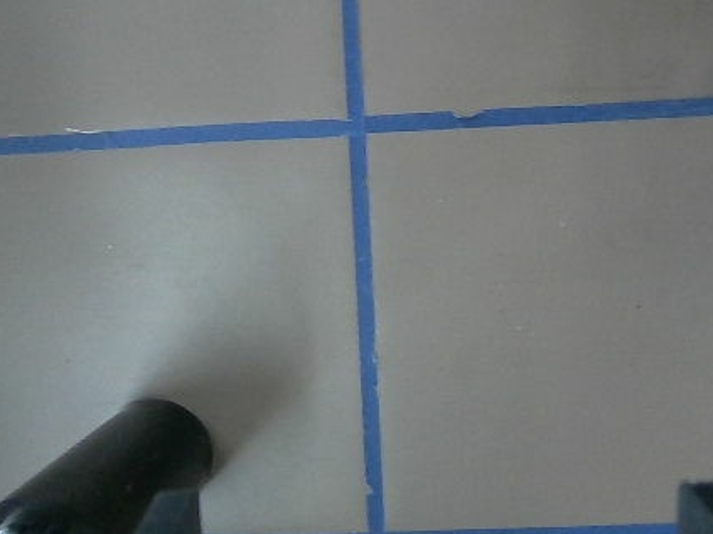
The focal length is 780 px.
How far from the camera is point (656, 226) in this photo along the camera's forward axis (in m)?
0.43

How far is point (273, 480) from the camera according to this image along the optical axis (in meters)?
0.46

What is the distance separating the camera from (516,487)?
0.45 meters

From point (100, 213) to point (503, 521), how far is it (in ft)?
0.95

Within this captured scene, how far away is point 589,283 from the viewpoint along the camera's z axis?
1.425 ft

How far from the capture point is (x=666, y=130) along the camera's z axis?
420 millimetres

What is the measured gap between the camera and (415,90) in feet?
1.40

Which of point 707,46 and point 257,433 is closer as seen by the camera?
point 707,46

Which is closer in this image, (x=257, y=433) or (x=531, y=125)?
(x=531, y=125)

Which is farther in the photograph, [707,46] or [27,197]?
[27,197]

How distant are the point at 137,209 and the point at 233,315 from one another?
0.268ft

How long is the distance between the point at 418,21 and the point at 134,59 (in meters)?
0.16

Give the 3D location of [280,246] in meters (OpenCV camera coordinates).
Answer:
(-0.043, -0.012, 0.445)

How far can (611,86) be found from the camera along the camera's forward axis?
0.42m

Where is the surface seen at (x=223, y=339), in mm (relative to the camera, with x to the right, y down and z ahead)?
(-76, 41, 455)

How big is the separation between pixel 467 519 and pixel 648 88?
10.41 inches

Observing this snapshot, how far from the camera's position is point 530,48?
420 millimetres

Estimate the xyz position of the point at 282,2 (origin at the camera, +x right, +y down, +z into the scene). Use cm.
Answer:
(-4.1, -14.7, 42.7)

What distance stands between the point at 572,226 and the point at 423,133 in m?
0.10

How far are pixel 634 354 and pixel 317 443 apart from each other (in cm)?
18.7

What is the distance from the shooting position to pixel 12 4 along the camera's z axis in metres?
0.44
